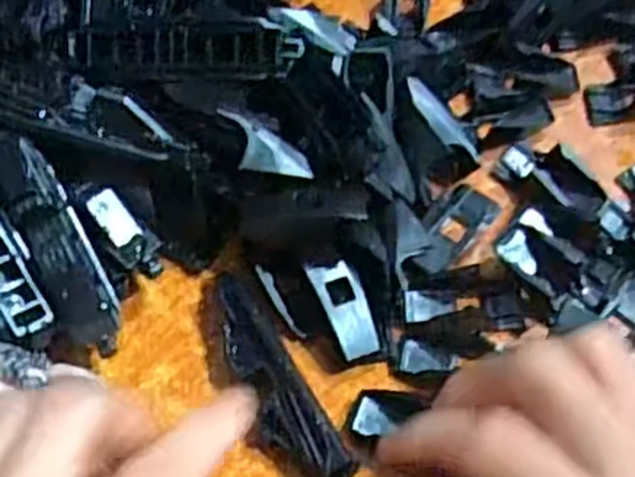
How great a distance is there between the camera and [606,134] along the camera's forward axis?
0.327 m

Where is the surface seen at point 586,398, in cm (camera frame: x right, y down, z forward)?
(6.6, 4.0, 20.4)

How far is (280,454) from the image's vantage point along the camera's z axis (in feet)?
0.880

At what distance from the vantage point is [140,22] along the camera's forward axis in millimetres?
309

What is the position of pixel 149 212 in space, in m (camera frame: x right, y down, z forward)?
(-0.058, -0.008, 0.298)

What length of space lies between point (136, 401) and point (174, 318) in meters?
0.033

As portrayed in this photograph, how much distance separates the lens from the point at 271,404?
0.875 feet

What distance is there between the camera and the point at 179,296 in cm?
30.3

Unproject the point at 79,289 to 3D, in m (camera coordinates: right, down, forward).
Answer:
(-0.074, 0.016, 0.266)

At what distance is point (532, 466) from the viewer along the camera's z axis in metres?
0.194

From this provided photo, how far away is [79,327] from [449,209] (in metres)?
0.137

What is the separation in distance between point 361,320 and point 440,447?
74mm

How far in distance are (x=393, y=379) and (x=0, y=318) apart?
0.414 ft

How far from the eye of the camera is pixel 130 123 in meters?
0.280

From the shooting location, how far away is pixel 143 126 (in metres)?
0.280

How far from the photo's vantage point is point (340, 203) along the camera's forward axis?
27.6 centimetres
